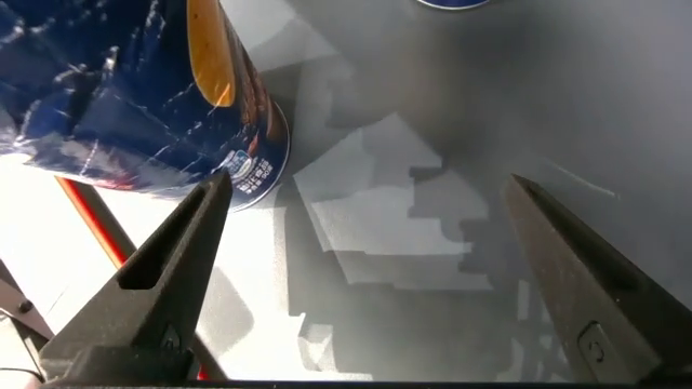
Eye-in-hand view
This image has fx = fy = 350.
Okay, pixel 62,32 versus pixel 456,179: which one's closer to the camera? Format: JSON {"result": "pixel 62,32"}
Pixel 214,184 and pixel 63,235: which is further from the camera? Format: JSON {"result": "pixel 63,235"}
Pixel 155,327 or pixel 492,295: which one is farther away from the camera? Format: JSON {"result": "pixel 492,295"}
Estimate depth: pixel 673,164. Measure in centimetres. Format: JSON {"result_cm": 16.8}
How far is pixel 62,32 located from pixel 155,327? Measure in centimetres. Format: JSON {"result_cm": 5.4}
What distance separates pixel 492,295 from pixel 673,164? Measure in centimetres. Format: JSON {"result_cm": 11.0}
